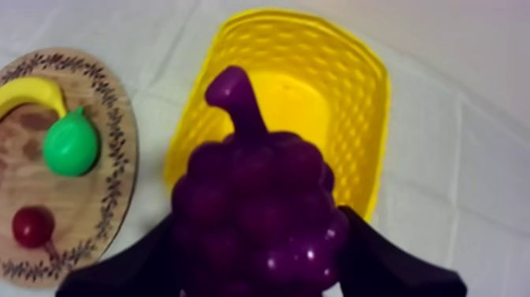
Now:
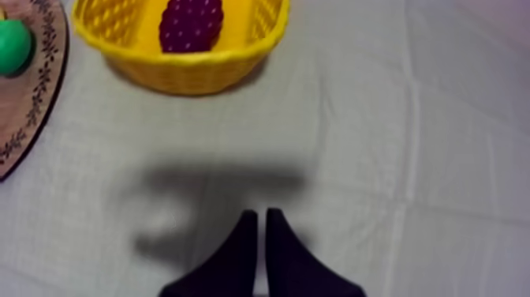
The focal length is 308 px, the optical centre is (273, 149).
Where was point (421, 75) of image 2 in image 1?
[469, 207]
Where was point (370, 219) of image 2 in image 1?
out of view
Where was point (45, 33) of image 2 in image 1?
[112, 134]
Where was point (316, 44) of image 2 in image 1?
[386, 182]
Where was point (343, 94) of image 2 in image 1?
[401, 232]
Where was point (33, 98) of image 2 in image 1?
[102, 209]
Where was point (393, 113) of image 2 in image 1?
[439, 247]
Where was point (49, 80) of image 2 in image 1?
[120, 194]
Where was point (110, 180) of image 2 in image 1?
out of view
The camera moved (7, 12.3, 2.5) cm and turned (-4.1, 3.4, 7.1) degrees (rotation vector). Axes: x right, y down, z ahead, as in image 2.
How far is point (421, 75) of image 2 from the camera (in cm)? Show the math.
Same point in image 1: (469, 207)
Lens distortion: too large to triangulate
Depth by eye ~ 37.5 cm
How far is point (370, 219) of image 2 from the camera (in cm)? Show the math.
Same point in image 1: out of view, so can't triangulate
Depth by eye ~ 31.9 cm
